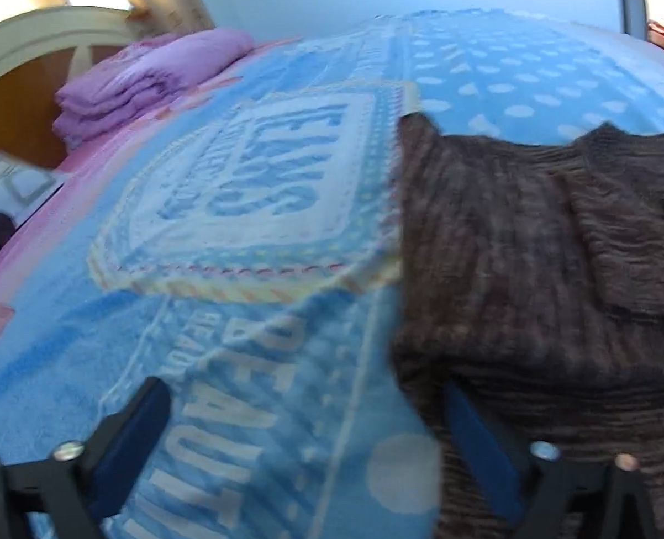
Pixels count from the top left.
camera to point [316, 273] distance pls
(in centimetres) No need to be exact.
17 cm
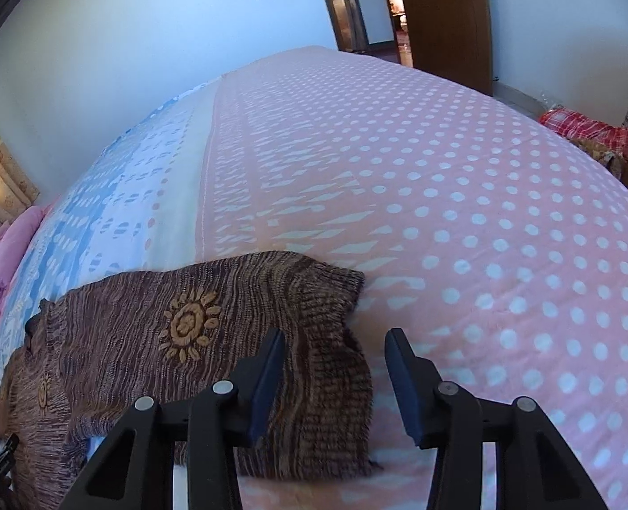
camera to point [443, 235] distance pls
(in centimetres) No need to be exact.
16 cm
